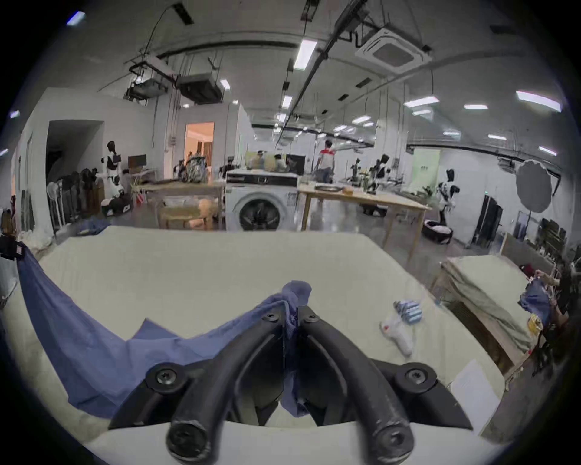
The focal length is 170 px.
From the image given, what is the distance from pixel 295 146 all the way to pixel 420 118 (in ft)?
22.343

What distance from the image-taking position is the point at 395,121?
4.793 meters

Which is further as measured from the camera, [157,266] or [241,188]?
[241,188]

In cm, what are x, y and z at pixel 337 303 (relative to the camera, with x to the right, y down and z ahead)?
(14.4, 21.8, 48.8)

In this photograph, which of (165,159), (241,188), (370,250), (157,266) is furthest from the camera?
(165,159)

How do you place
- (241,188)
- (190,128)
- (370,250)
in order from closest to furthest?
(370,250)
(241,188)
(190,128)

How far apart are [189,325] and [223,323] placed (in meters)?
0.091

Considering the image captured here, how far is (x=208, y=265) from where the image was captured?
599 millimetres

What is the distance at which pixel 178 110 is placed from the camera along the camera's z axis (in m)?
4.316

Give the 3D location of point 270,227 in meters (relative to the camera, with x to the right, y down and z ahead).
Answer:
(-0.181, -0.049, 1.522)

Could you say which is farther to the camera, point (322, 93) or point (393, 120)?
point (322, 93)

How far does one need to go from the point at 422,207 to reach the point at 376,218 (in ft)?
8.135

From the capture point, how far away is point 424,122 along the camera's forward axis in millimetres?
5783

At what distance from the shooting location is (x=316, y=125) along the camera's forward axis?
24.909 ft

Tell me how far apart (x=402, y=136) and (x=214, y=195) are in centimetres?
692.8

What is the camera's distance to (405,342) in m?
0.315

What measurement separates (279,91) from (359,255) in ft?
29.763

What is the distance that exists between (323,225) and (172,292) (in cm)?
293.0

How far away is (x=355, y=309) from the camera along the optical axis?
466 millimetres

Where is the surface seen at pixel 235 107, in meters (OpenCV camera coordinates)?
(-1.948, -4.429, 4.841)

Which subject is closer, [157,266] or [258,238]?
[157,266]

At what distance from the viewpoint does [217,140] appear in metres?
5.198

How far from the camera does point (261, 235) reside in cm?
90.0
